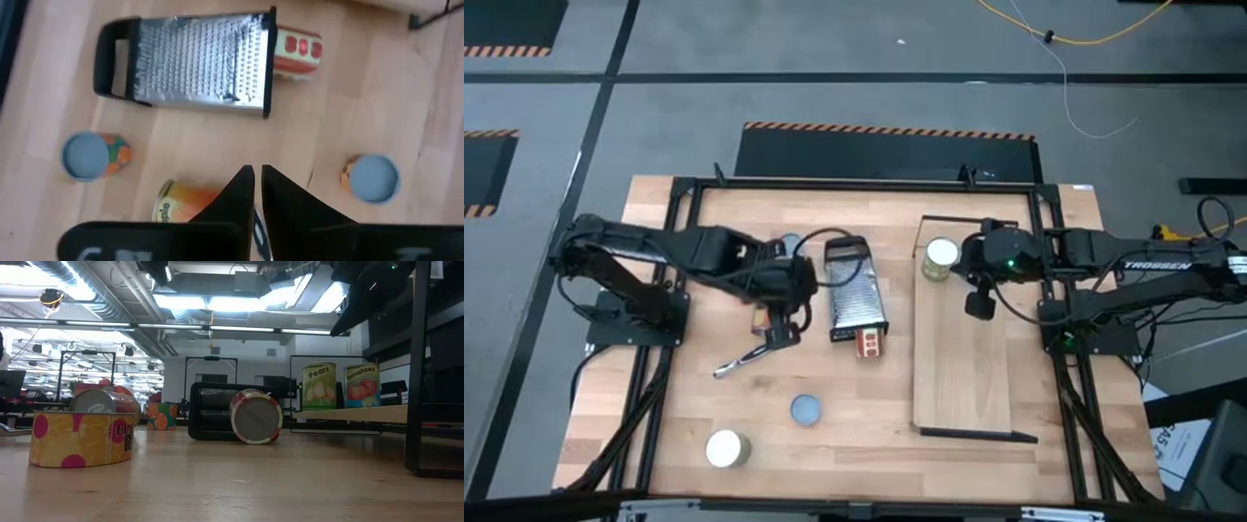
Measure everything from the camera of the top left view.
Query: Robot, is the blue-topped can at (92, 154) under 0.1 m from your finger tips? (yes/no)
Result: no
